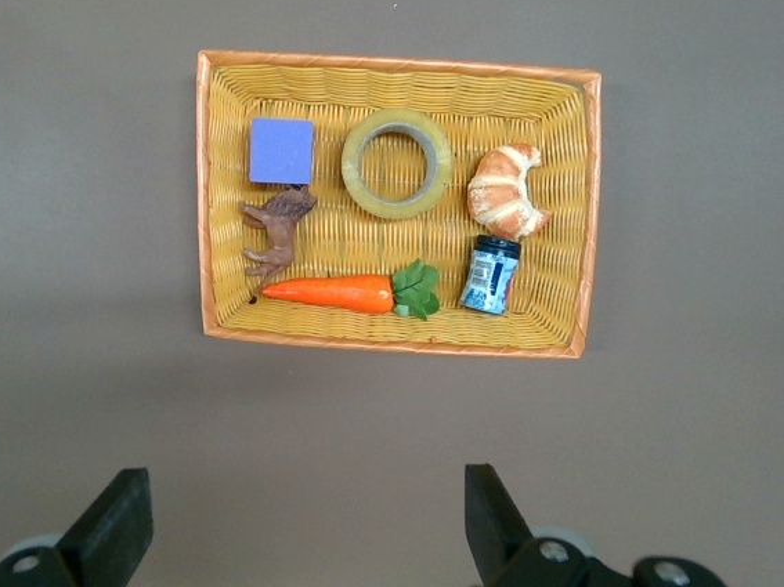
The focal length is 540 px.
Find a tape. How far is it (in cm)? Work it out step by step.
Position in the image: (407, 122)
Endpoints: (342, 164), (451, 164)
Size in pixels = 451 - 342 = 109 px
Actual size: about 11.0 cm
Depth = focal length * actual size / size in pixels = 540 * 11.0 / 109 = 54.5 cm
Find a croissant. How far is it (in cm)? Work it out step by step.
Position in the image: (499, 205)
Endpoints: (499, 146), (513, 239)
Size in pixels = sqrt((513 - 499)^2 + (239 - 146)^2) = 94 px
Actual size: about 9.6 cm
Depth = focal length * actual size / size in pixels = 540 * 9.6 / 94 = 55.1 cm
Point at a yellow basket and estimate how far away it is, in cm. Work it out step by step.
Position in the image: (487, 105)
Endpoints: (200, 195), (596, 215)
Size in pixels = sqrt((596 - 200)^2 + (215 - 195)^2) = 397 px
Actual size: about 39.2 cm
Depth = focal length * actual size / size in pixels = 540 * 39.2 / 397 = 53.3 cm
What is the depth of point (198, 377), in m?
0.613
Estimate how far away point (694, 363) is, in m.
0.605
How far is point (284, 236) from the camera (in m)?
0.567
